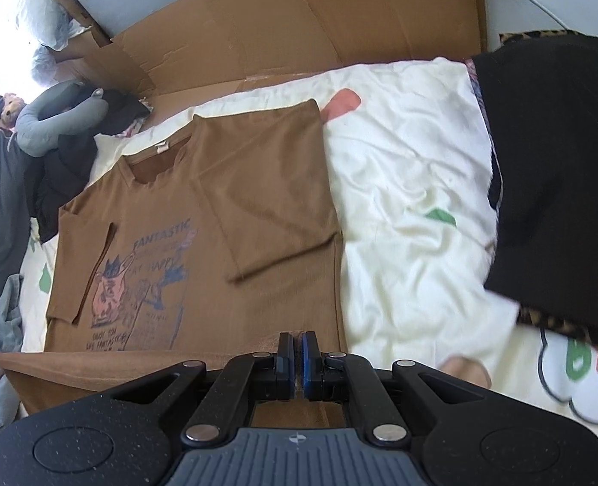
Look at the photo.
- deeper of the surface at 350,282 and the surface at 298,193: surface at 298,193
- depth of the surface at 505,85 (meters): 0.210
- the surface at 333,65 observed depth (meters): 0.482
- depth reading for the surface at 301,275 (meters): 0.310
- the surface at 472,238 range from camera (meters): 0.258
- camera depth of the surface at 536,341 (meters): 0.201
